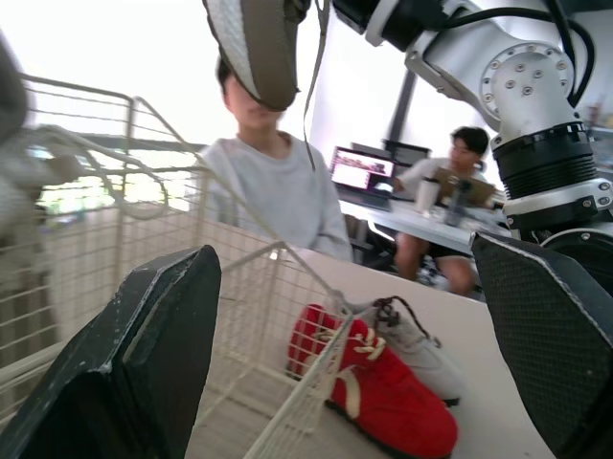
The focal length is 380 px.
<question>Please report the distance between the lens and point [422, 339]. Answer in meters. Leave out the unit.</question>
<answer>0.380</answer>
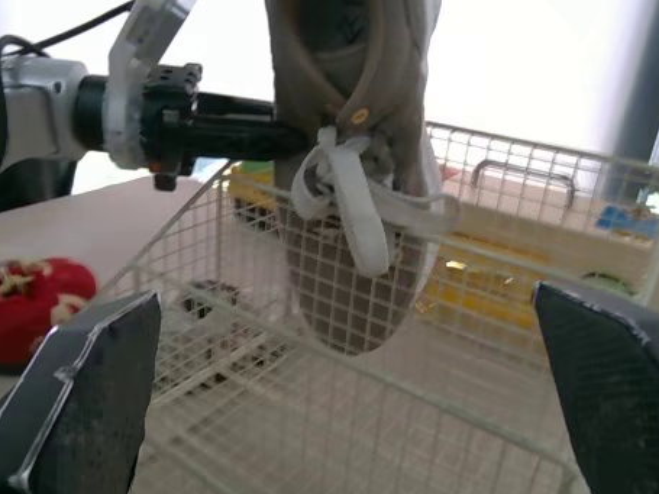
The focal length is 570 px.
<question>Please report the distance between the lens and point [177, 154]. Answer in meters. Leave out the unit.</question>
<answer>0.341</answer>
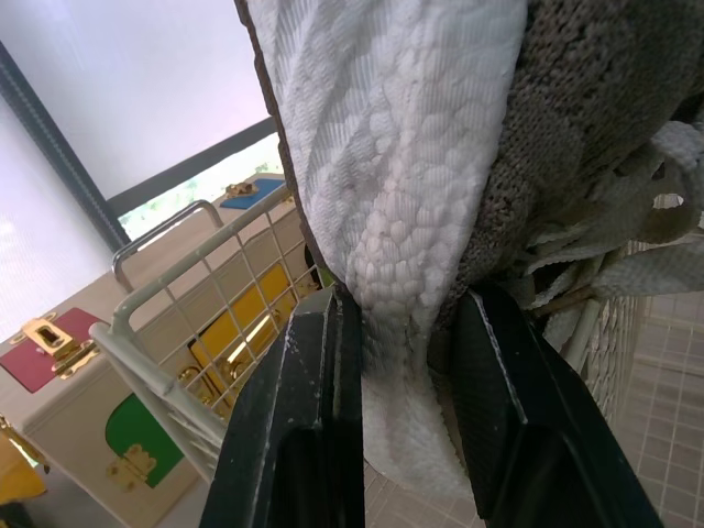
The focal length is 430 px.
<question>Please report the distance between the lens and point [376, 171]. Answer in meters. Leave out the unit.</question>
<answer>0.075</answer>
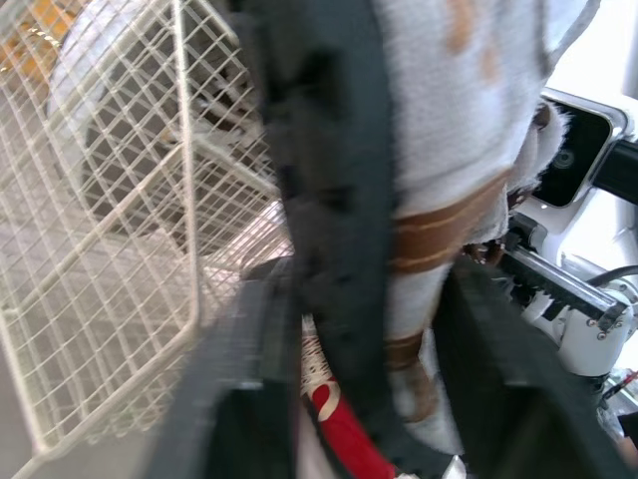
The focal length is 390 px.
<question>Please report the distance between the lens and point [85, 436]. Answer in meters. Leave out the unit.</question>
<answer>0.192</answer>
